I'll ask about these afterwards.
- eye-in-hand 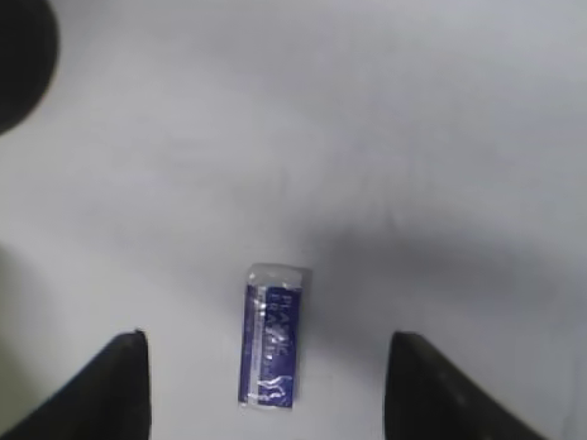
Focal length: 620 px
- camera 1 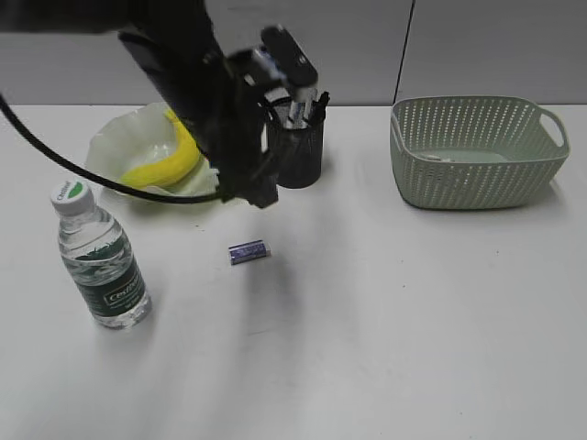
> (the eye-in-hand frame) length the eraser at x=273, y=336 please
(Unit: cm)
5.4 cm
